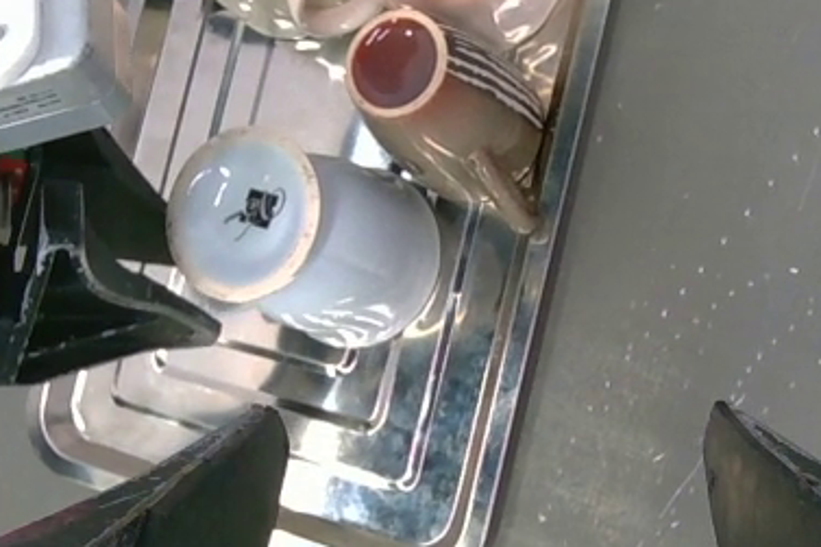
After mirroring the image left-to-right, would the mug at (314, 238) sit to the right or left of the handle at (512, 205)? -> right
If tape were laid horizontally from the left edge of the picture, which would it reach only using more tape, the handle or the mug? -> the handle
